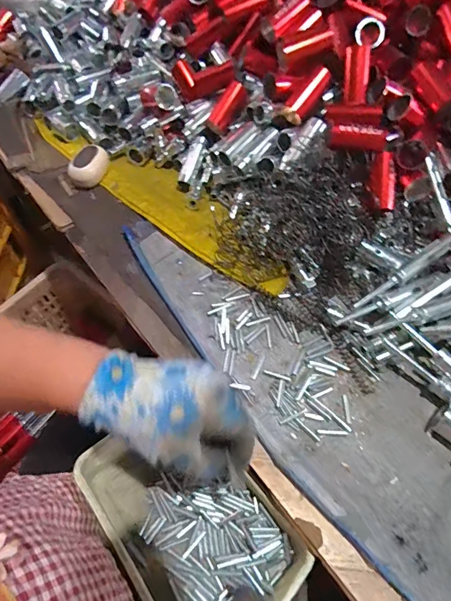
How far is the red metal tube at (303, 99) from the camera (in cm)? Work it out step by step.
Edge pixels: (328, 70), (287, 121)
Actual size ≈ 7.8 cm
Size in pixels = √((328 - 287)² + (121 - 70)²) = 65 px
Focal length ≈ 380 px
Depth = focal length · actual size / size in pixels = 380 · 7.8 / 65 = 45.6 cm
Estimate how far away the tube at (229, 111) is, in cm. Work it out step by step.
Edge pixels: (243, 86), (211, 130)
Actual size ≈ 7.2 cm
Size in pixels = √((243 - 211)² + (130 - 86)²) = 54 px
Depth = focal length · actual size / size in pixels = 380 · 7.2 / 54 = 50.7 cm
